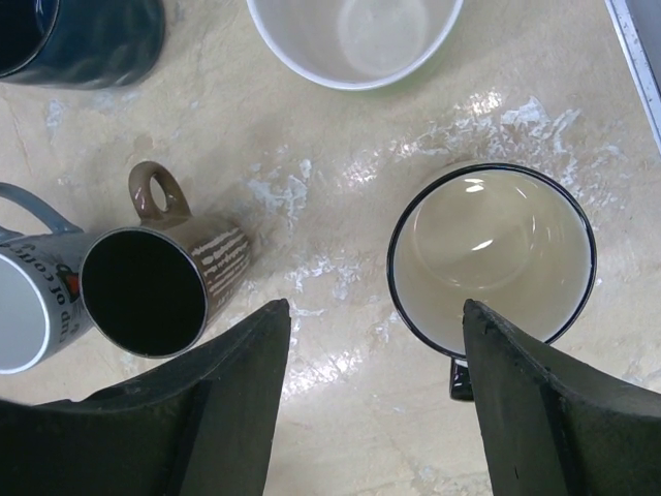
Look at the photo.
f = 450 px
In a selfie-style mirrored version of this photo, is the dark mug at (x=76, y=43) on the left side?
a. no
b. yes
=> a
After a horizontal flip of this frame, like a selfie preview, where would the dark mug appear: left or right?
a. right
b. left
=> a
